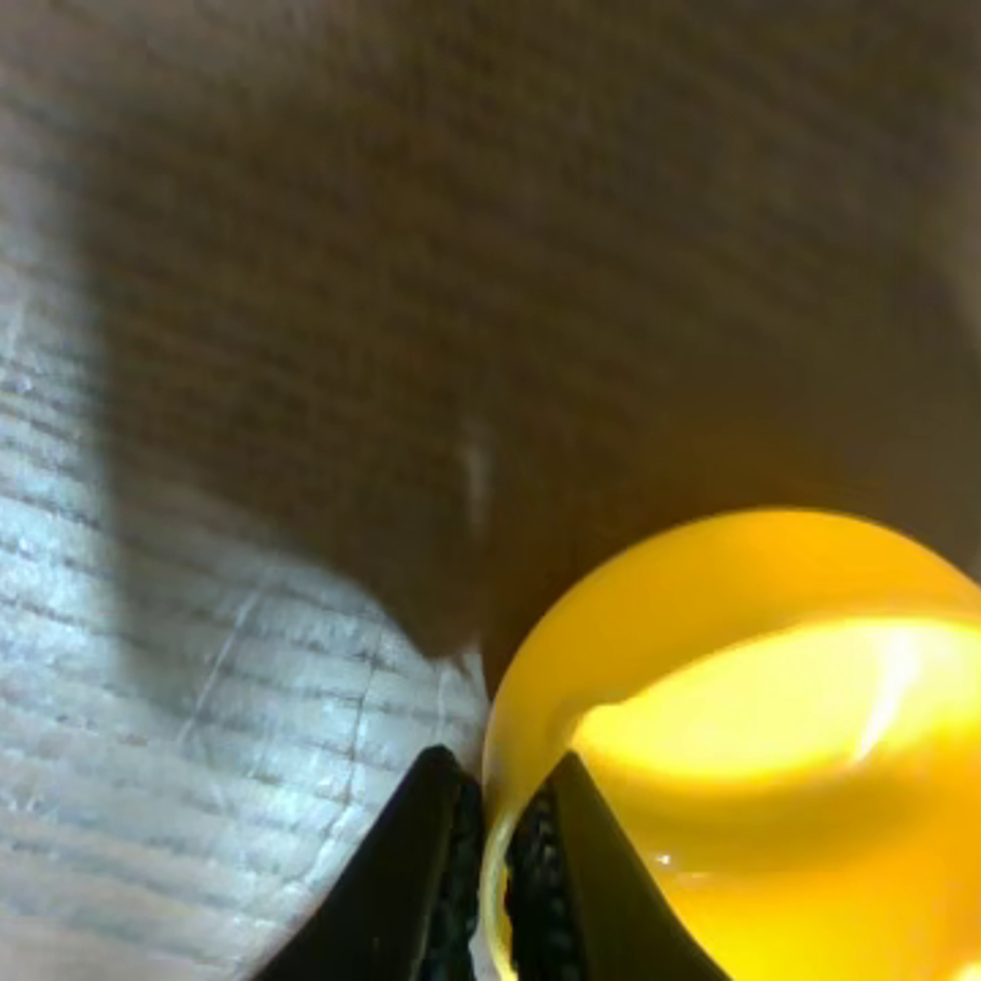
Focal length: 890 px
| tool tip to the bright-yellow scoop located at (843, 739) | 1.8 inches. |
